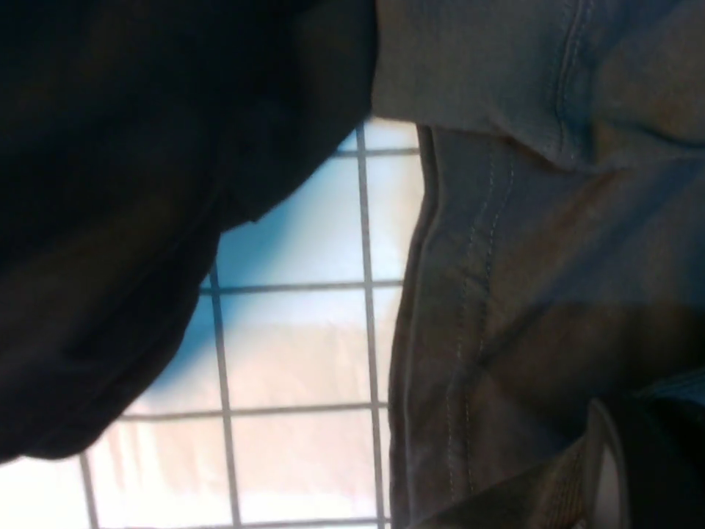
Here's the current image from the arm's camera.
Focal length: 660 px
Of point column 186, row 91 and point column 595, row 494, the camera is closer to point column 595, row 494.
The depth of point column 241, row 38 is 15.3 cm.
In terms of distance to the camera, between point column 517, row 306 and point column 137, row 142 the larger belongs to point column 517, row 306.
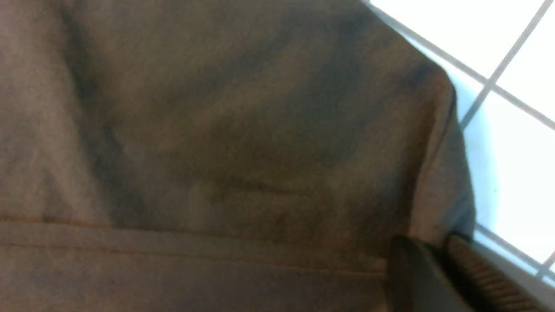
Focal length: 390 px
The depth of point column 101, row 19 is 12.5 cm.
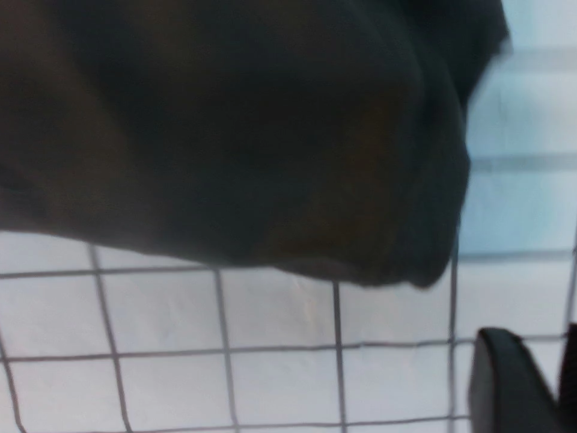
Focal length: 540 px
The depth of point column 525, row 207 is 19.6 cm.
